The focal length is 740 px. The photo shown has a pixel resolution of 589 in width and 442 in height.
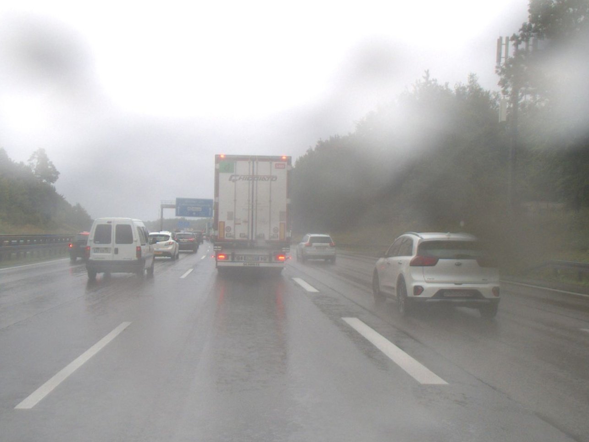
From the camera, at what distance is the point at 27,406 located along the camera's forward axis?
6.31m

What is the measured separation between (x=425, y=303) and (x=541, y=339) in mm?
1928

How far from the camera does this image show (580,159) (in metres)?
38.6

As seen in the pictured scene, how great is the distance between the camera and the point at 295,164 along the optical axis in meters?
24.9

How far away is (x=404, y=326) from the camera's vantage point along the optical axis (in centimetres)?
1266

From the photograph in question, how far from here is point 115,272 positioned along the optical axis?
23.1 meters

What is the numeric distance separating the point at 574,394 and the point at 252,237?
18.0m

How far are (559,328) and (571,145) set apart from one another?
25485 mm

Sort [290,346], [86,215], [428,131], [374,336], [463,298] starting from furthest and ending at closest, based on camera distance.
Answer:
[428,131] → [290,346] → [86,215] → [463,298] → [374,336]

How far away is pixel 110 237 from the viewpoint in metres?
22.7

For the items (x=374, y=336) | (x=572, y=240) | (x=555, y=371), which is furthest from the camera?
(x=572, y=240)

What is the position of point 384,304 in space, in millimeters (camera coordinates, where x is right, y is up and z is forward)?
(1532, -1364, 12670)

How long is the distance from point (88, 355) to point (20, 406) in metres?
2.67

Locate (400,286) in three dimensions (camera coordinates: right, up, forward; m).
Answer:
(1.81, -1.08, 12.82)

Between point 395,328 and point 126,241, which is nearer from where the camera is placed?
point 395,328

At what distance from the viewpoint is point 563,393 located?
24.3ft

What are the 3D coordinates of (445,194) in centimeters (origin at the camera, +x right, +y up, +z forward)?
(1307, 219, 6492)

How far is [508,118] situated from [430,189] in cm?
1038

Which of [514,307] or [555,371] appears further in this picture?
[514,307]

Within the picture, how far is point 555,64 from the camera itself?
1806 inches

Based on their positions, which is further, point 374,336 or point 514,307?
point 514,307

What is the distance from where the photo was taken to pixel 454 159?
7285 cm

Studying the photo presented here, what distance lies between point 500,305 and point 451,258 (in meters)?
1.11
